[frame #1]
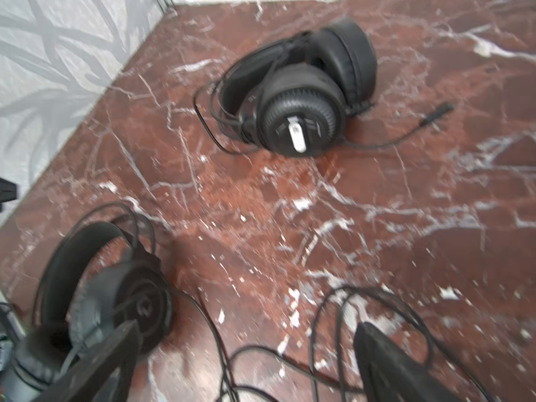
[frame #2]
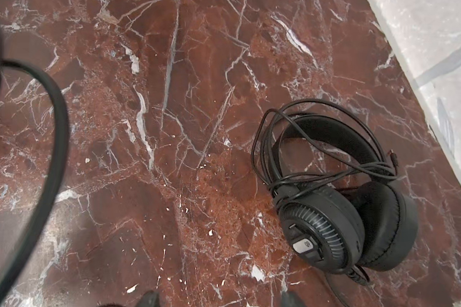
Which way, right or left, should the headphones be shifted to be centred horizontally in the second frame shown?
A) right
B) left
B
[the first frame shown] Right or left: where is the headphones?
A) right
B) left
B
